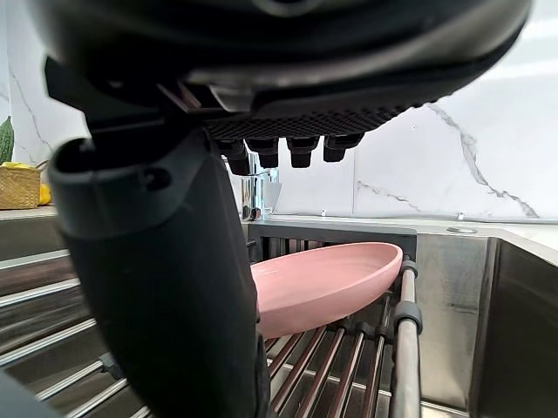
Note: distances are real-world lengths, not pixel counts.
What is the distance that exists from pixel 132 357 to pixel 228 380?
0.023m

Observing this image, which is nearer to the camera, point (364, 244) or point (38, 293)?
point (38, 293)

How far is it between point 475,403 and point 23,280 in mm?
399

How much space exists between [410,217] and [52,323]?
441 millimetres

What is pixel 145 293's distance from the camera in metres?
0.051

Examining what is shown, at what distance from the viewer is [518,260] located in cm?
21.8

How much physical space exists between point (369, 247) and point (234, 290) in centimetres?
20.2

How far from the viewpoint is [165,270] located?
0.051m

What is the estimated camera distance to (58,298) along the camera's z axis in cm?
19.0

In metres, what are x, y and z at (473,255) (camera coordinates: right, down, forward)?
(0.187, 0.043, 0.261)

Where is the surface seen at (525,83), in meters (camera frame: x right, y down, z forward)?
(0.330, -0.178, 0.355)

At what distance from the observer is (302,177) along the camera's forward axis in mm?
487

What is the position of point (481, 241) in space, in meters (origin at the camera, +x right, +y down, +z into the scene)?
(0.195, 0.029, 0.261)

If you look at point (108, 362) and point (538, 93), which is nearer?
point (108, 362)

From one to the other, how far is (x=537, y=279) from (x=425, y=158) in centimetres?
25.9

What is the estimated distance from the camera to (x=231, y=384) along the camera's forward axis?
6.3 cm

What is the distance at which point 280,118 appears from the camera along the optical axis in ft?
0.213

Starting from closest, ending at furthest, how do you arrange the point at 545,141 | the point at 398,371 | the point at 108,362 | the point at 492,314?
the point at 398,371
the point at 108,362
the point at 492,314
the point at 545,141

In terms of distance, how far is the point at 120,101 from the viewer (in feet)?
0.163

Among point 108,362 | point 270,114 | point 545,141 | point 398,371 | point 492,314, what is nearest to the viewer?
point 270,114

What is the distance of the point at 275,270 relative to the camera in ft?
0.884

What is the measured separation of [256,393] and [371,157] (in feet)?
1.381

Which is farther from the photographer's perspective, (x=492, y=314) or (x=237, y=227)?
(x=492, y=314)
